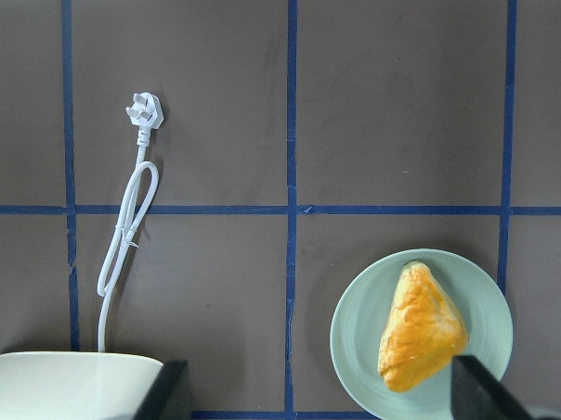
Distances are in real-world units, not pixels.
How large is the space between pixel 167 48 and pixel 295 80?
14.2 centimetres

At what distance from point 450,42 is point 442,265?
0.792 ft

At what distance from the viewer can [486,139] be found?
0.47 m

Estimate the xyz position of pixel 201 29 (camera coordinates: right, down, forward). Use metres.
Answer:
(-0.085, -0.194, 0.464)

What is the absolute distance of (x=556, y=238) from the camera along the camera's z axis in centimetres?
47.9

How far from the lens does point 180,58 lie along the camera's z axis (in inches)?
18.35

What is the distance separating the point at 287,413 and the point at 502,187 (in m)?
0.35

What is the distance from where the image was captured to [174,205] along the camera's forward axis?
0.48 metres

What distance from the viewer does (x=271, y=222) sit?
1.575 feet

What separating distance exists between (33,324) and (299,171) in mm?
347

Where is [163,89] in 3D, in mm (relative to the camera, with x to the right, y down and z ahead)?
(-126, -131, 469)

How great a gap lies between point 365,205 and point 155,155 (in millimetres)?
237

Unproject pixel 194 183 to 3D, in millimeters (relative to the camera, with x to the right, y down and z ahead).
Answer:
(-95, -30, 477)

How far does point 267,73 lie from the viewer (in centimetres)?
46.7

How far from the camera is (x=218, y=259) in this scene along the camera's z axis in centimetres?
48.4

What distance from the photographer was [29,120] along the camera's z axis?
0.47m

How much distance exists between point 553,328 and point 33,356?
579mm

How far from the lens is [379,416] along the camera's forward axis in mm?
468
